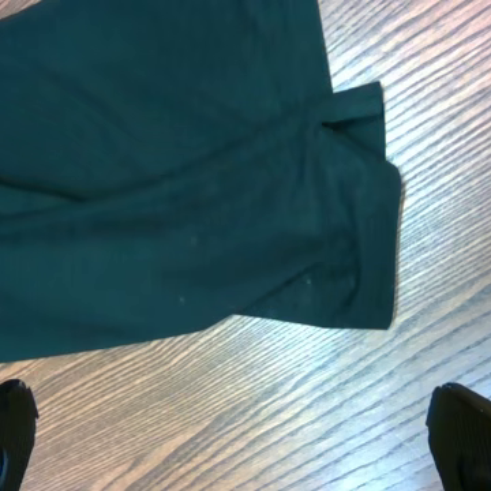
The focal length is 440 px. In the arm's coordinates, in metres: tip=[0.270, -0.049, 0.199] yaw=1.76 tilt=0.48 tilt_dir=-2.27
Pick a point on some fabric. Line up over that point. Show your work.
Fabric: at (105, 182)
Spot straight below the gripper: (331, 281)
Offset right in the image: about -0.175 m
Offset up in the image: about 0.068 m
Image right, in the arm's axes = (cos(yaw), sin(yaw)) = (cos(1.76), sin(1.76)) = (-0.188, 0.982)
Image up, in the arm's axes = (-sin(yaw), cos(yaw)) = (-0.982, -0.188)
Move = offset right * image right + offset up * image up = -0.175 * (-0.188, 0.982) + 0.068 * (-0.982, -0.188) = (-0.034, -0.185) m
Goal = tip + move = (0.270, -0.049) + (-0.034, -0.185) = (0.236, -0.234) m
Distance to move = sqrt((-0.034)^2 + (-0.185)^2) = 0.188 m
Already lined up (within 0.02 m)? 0.188 >= 0.02, so no
